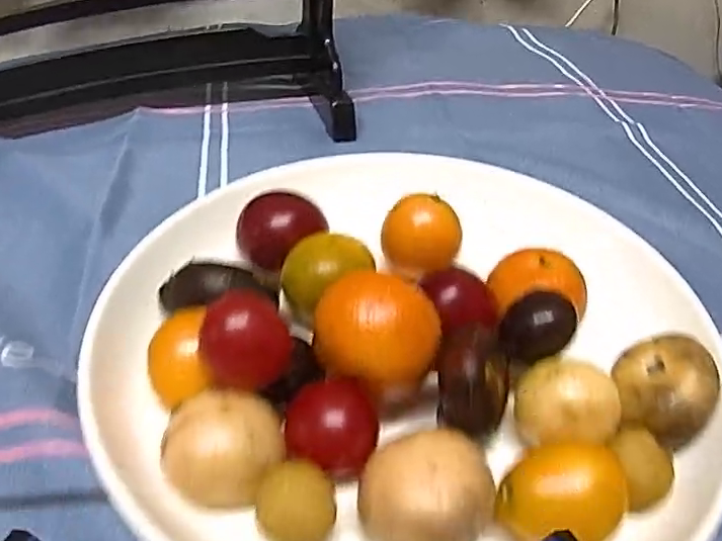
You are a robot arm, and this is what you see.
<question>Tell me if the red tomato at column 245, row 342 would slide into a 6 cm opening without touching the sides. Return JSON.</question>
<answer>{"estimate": true}</answer>
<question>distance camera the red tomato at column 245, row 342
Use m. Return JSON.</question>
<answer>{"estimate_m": 0.195}</answer>
